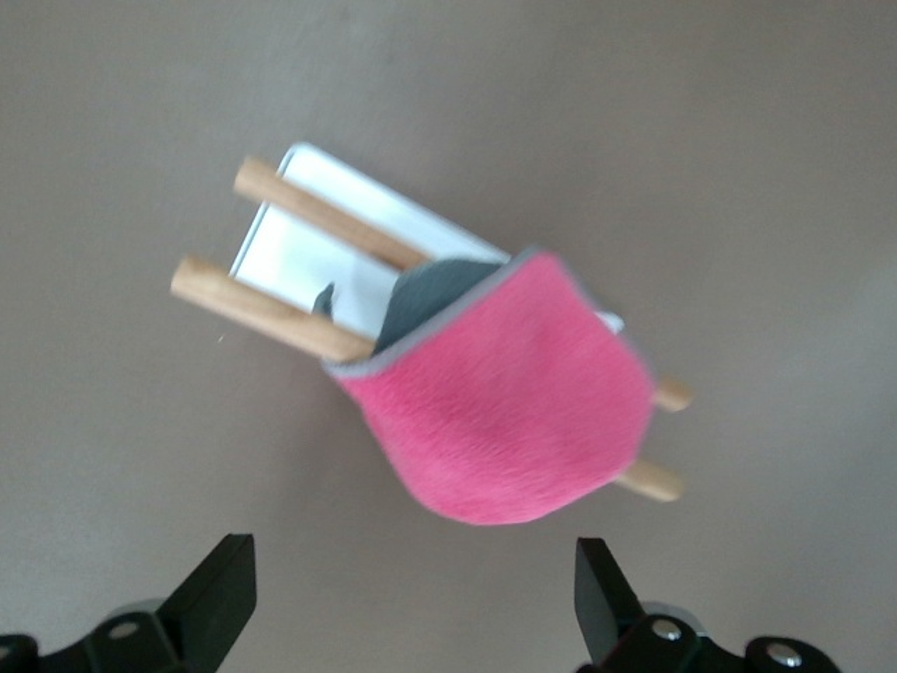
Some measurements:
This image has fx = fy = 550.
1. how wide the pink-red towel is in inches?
4.0 inches
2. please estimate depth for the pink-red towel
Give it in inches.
7.6 inches
